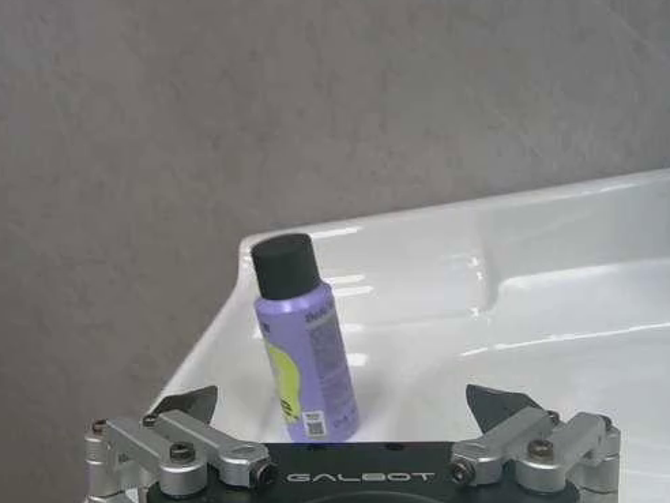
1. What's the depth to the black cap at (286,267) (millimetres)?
~267 mm.
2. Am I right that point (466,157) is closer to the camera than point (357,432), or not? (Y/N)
N.
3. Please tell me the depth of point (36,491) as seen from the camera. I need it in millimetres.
~677 mm.
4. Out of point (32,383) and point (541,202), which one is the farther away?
Point (32,383).
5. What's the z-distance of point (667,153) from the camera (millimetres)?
~426 mm.
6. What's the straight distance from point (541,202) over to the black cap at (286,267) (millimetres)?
~252 mm.
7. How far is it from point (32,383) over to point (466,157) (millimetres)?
~544 mm.
